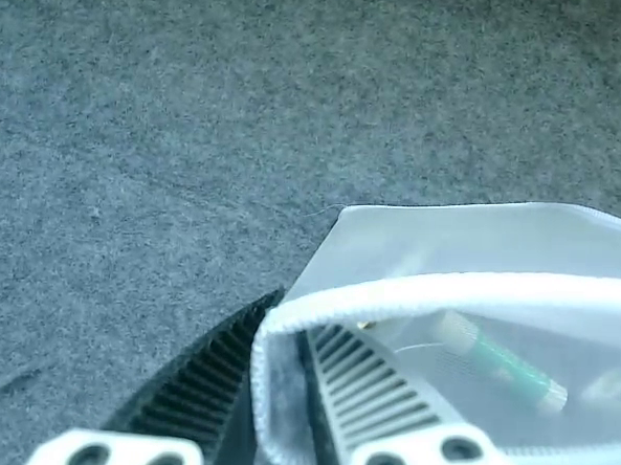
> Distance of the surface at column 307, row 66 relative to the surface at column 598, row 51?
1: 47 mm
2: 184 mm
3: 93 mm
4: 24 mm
2
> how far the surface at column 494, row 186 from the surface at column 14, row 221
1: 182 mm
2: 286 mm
2
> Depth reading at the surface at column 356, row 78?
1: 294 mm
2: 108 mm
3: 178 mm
1
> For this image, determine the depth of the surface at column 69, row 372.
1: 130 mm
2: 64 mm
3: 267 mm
3
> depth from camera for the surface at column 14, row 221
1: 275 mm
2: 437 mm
1
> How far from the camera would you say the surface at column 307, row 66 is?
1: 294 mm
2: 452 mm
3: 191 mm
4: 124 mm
1
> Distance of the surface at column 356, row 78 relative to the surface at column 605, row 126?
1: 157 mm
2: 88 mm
1
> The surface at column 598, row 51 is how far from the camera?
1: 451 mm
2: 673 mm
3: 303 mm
3
